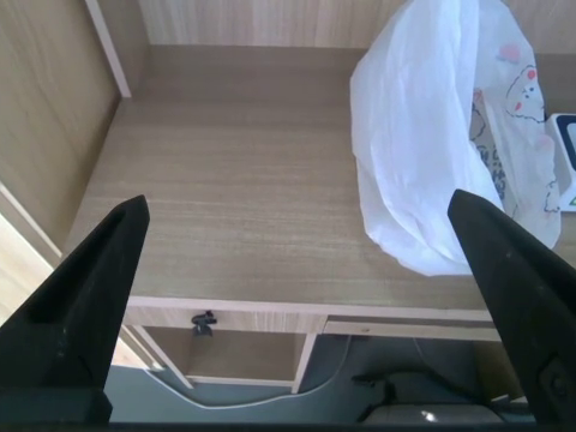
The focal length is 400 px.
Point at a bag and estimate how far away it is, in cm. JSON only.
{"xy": [448, 131], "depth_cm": 34.3}
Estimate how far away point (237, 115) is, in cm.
56.5
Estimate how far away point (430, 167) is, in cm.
36.1
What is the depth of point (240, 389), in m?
0.993
